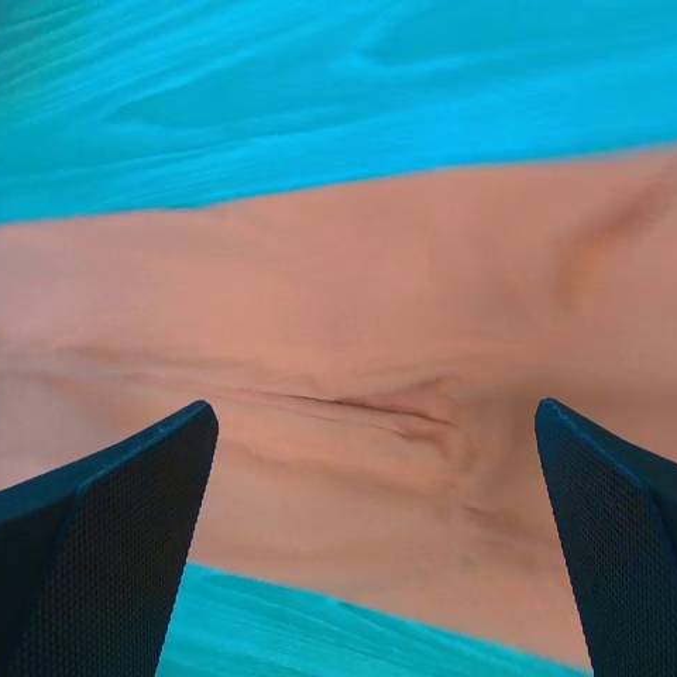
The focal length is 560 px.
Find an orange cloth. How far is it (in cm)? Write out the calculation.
Position in the image: (377, 332)
Edge pixels: (387, 179), (455, 628)
Size in pixels = sqrt((455 - 387)^2 + (628 - 179)^2) = 454 px
True size: about 21.6 cm
Distance = focal length * true size / size in pixels = 560 * 21.6 / 454 = 26.6 cm
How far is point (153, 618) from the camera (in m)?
0.111
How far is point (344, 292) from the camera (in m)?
0.270
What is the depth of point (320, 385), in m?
0.281
